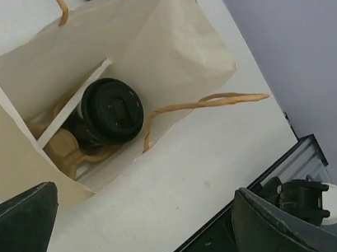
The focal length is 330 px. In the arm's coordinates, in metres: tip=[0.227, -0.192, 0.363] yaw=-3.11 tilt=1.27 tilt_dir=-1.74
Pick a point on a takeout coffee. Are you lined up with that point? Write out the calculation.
Takeout coffee: pixel (110, 109)
Where the gripper would land if lowered vertically: (15, 237)
Offset right in the image ≈ 0.074 m
Offset up in the image ≈ 0.157 m
Image right, in the arm's axes = (cos(yaw), sin(yaw)) = (cos(-3.11), sin(-3.11)) = (-1.000, -0.032)
Image up, in the arm's axes = (-sin(yaw), cos(yaw)) = (0.032, -1.000)
Move = offset right × image right + offset up × image up = 0.074 × (-1.000, -0.032) + 0.157 × (0.032, -1.000) = (-0.069, -0.159) m
Goal = tip + move = (0.227, -0.192) + (-0.069, -0.159) = (0.158, -0.351) m
Distance to move = √((-0.069)² + (-0.159)²) = 0.173 m
Lined up (within 0.02 m)? 0.173 ≥ 0.02, so no
